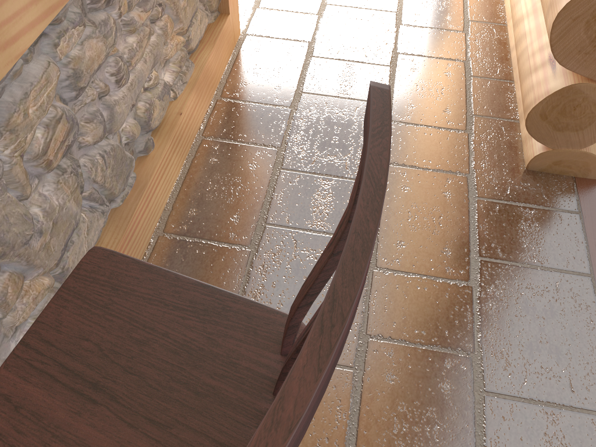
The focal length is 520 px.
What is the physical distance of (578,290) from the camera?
1.86 m

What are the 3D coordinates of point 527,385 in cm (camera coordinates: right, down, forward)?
(73, 52, 164)

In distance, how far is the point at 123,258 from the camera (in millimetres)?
887

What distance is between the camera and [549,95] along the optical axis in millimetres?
1927

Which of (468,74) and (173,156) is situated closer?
(173,156)

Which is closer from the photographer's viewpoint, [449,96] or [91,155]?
[91,155]

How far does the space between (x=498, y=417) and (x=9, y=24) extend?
164 centimetres

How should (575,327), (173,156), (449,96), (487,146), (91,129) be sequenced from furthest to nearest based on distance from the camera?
1. (449,96)
2. (487,146)
3. (173,156)
4. (575,327)
5. (91,129)

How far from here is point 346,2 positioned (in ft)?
9.88

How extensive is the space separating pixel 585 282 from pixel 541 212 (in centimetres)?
33

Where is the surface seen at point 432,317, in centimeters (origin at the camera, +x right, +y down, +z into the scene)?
(46, 32, 178)

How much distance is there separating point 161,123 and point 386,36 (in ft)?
4.65

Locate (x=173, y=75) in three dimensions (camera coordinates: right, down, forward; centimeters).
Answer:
(-50, -59, 208)

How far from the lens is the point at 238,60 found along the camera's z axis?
8.69 ft

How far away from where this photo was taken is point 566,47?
1.76 metres

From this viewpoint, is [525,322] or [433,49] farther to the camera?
[433,49]

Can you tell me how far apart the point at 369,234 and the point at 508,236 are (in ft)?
5.98

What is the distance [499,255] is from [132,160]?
138 cm

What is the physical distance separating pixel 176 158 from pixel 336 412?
3.83ft

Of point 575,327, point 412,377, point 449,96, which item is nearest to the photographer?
point 412,377

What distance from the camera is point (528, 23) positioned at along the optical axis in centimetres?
227

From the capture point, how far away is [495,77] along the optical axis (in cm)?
261

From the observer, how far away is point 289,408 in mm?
280
